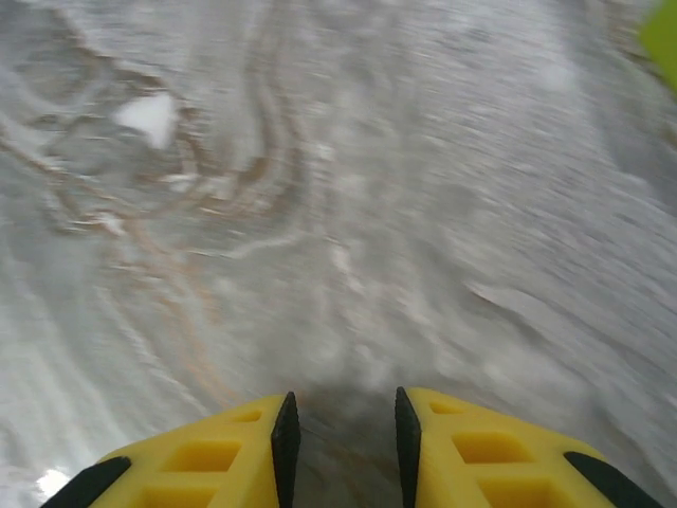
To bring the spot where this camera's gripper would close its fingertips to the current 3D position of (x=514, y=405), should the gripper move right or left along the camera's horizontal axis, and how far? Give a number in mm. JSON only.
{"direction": "right", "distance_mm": 39}

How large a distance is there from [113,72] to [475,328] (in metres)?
0.140

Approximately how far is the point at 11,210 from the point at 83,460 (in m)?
0.076

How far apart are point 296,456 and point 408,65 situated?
11.7 centimetres

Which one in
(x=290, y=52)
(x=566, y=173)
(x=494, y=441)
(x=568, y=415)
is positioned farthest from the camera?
(x=290, y=52)

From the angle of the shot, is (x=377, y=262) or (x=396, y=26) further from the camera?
(x=396, y=26)

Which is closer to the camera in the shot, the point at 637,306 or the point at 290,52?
the point at 637,306

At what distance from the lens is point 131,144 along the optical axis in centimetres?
12.7

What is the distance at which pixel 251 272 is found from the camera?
11.0 centimetres

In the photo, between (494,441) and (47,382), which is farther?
(47,382)

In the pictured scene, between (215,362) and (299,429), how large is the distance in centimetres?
2.6

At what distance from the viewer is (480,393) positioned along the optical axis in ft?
0.317

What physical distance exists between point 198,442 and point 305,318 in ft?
0.136

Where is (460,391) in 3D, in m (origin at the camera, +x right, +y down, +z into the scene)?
(0.028, 0.032, 0.097)

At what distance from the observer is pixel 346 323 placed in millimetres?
104

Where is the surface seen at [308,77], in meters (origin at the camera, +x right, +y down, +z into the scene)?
(-0.010, -0.057, 0.132)

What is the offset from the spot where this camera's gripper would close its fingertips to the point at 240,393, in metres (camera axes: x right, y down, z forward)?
(-0.025, -0.002, 0.006)

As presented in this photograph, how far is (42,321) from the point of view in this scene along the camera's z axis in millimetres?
108

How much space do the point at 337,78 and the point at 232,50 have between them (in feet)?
0.126

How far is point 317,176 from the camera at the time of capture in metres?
0.119

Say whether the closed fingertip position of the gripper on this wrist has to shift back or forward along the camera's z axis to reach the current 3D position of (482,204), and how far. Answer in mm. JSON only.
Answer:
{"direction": "forward", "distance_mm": 20}

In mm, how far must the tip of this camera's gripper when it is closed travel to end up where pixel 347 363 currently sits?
12

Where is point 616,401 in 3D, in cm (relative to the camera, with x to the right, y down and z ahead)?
(6.4, 3.4, 9.4)

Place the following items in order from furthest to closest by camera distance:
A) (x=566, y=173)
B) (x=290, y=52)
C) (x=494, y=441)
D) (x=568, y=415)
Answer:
(x=290, y=52) > (x=566, y=173) > (x=568, y=415) > (x=494, y=441)

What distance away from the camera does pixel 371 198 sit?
116mm

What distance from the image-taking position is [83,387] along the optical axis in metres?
0.102

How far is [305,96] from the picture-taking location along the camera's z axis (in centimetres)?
12.9
